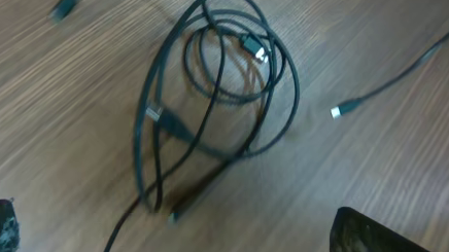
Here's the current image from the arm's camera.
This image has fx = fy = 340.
The approach-axis offset between the TCP and the small plug at (67, 3) is 198 millimetres.
To line the gripper up with the small plug at (67, 3), it needs to move 87 millimetres left.
